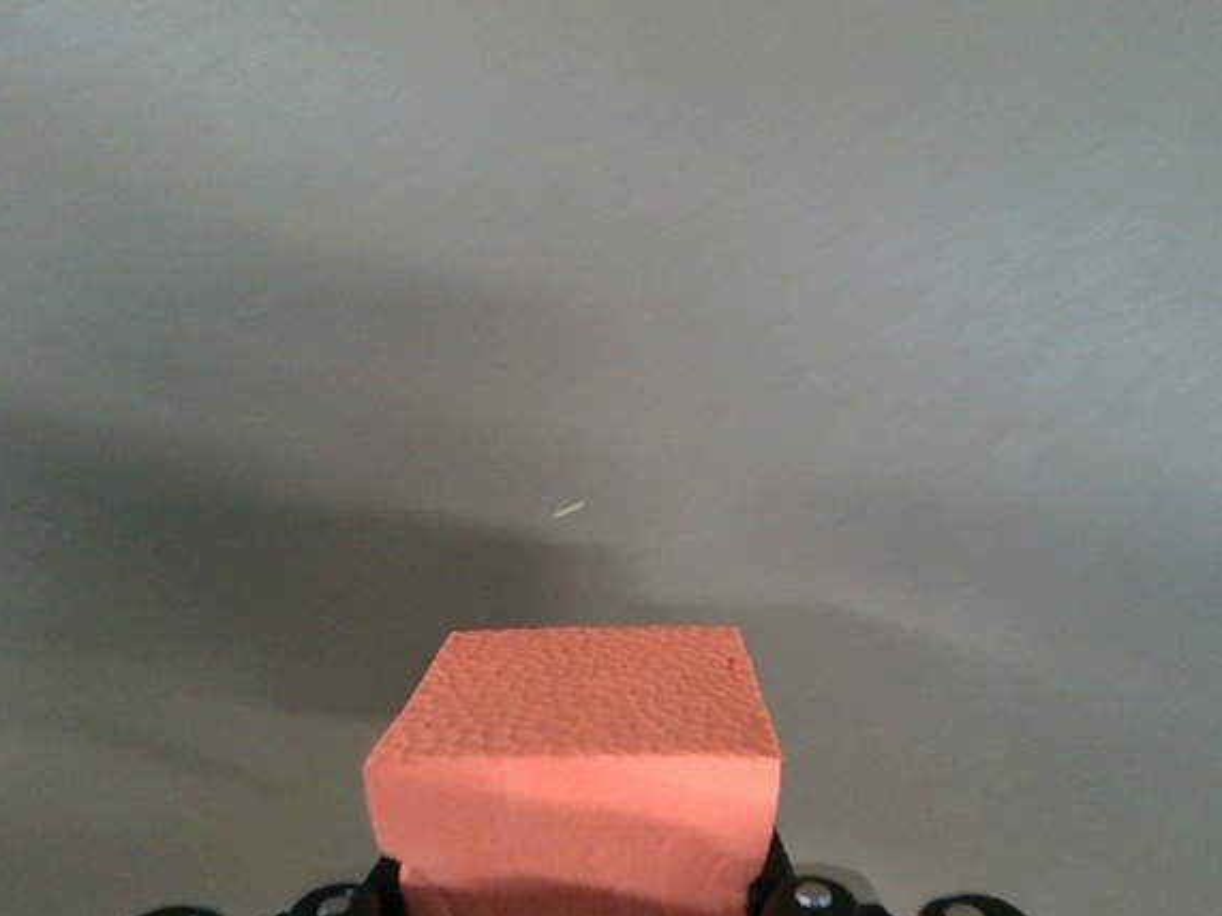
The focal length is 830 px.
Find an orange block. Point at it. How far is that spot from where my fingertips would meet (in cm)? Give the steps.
Where the fingertips would meet: at (595, 818), depth ≈ 16.4 cm
Orange block: at (570, 782), depth ≈ 11.4 cm
Forward = object depth - fingertip depth = 11.4 - 16.4 = -5.0 cm
Right of the fingertips ≈ 0.0 cm
Down from the fingertips ≈ -2.3 cm
Total distance = √(forward² + right² + down²) = √((-5.0)² + 0.0² + (-2.3)²) = 5.5 cm
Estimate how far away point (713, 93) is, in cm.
21.3
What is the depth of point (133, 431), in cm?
23.7
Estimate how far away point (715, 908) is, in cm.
11.9
